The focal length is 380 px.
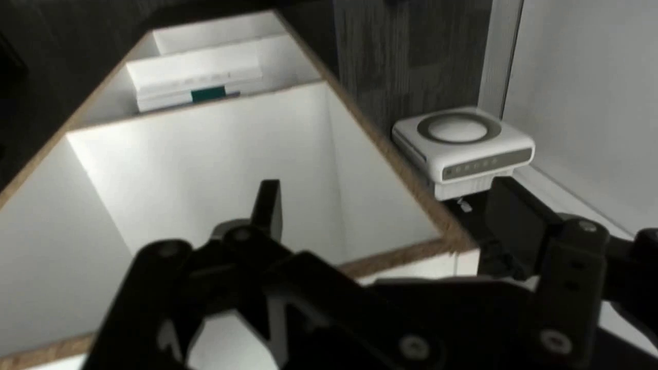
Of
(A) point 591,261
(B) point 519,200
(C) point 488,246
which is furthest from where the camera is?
(C) point 488,246

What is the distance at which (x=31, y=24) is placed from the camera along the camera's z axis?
1236 millimetres

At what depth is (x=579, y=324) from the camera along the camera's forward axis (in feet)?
0.233

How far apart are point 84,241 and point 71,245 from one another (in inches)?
0.93

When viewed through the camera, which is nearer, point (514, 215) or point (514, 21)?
point (514, 215)

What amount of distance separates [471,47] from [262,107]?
4.802 feet

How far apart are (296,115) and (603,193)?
4.768ft

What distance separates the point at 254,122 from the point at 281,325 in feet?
1.225

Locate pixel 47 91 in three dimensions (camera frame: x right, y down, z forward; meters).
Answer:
(-1.006, -0.336, 1.342)

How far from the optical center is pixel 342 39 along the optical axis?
1.482m

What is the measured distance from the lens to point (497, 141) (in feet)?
4.661

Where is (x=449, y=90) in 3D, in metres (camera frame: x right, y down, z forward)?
(0.537, -0.432, 1.705)

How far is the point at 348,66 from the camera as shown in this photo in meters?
1.542

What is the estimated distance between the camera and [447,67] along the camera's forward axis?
1644 mm

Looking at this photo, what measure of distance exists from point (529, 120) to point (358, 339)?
1909 millimetres

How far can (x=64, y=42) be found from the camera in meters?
1.283

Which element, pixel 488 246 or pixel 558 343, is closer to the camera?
pixel 558 343

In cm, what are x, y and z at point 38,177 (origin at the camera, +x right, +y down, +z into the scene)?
(-26.0, -0.8, 33.5)

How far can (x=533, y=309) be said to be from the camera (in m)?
0.075

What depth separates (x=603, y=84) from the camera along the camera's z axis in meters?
1.326

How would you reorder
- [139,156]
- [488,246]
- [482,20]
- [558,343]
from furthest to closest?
[482,20] → [488,246] → [139,156] → [558,343]

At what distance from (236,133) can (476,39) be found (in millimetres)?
1492

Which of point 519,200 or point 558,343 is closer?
point 558,343
